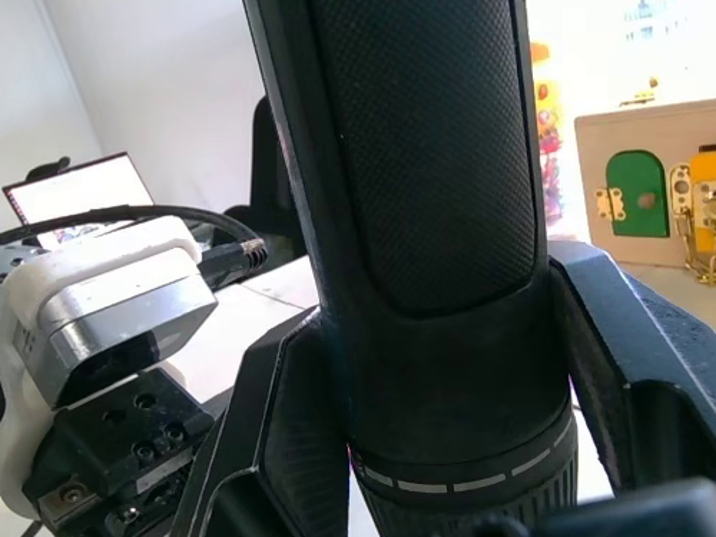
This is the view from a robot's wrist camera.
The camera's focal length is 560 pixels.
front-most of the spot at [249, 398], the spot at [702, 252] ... The spot at [249, 398]
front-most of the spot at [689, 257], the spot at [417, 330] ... The spot at [417, 330]
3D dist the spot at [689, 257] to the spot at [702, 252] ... 1 centimetre
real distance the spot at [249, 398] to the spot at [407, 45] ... 5 centimetres
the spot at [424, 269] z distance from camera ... 7 centimetres
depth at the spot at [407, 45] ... 6 centimetres
